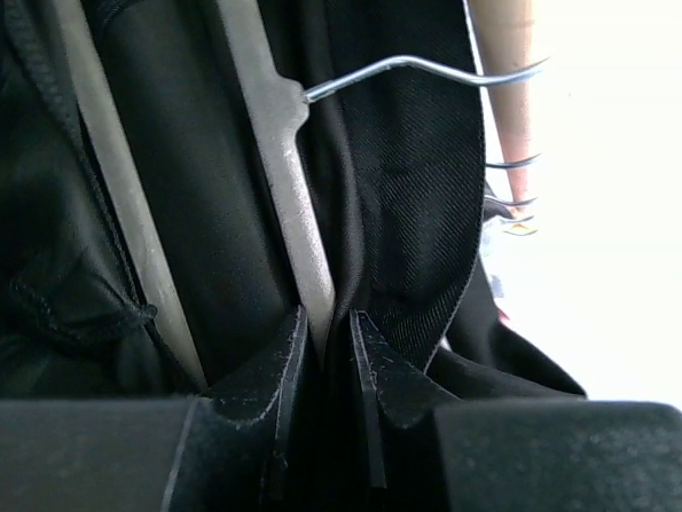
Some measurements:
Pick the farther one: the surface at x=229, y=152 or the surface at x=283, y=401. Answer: surface at x=229, y=152
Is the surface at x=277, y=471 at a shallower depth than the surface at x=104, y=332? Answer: yes
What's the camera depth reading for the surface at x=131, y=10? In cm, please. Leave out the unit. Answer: 13.9
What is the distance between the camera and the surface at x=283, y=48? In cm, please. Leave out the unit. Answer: 14.2
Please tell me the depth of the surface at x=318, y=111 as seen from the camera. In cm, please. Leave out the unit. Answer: 14.2
